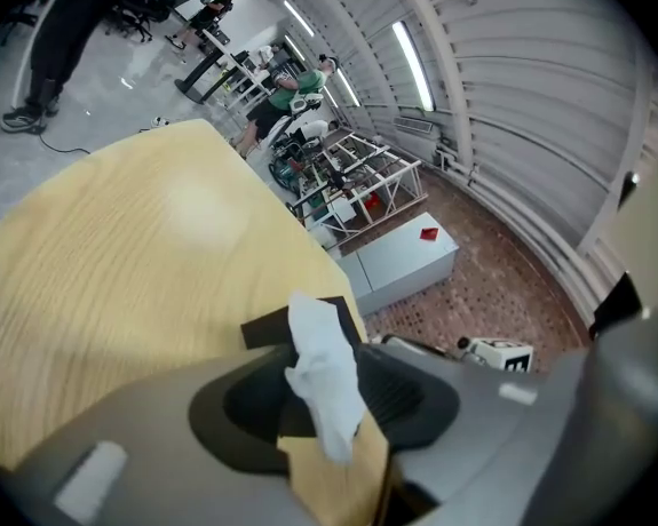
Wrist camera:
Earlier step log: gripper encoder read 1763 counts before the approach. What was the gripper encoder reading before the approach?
The gripper encoder read 1763 counts before the approach.
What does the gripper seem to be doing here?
Probably handling a white tissue
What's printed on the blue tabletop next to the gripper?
The tabletop isn't blue, it's light wood-coloured.
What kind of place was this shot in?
It's an indoor workshop or lab space with a curved, ribbed wall and strip lights.
Please compute the straight-line distance between the box seen at [268, 329] and the point at [351, 246]. Report lengths in metres. A rough figure will do.
Approx. 2.6 m.
Checking: how far is the point at [413, 192] from my camera right now? Report lengths in metres. A rough figure will do.
Approx. 2.5 m.
Report the depth value at the point at [351, 246]. Report lengths in metres. A rough figure will do.
Approx. 2.7 m.
How far is the point at [230, 133] from me, looking through this camera? Report lengths in metres. A rough figure will do.
Approx. 2.0 m.
